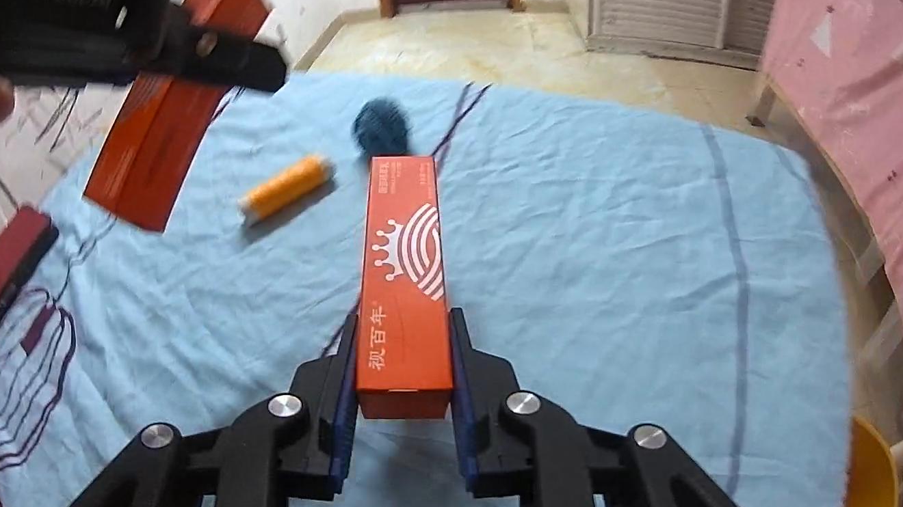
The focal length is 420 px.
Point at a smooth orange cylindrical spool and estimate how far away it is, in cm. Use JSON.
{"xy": [284, 194], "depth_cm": 22.5}
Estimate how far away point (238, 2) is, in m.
0.121
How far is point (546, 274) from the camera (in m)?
0.173
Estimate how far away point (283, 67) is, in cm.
13.3
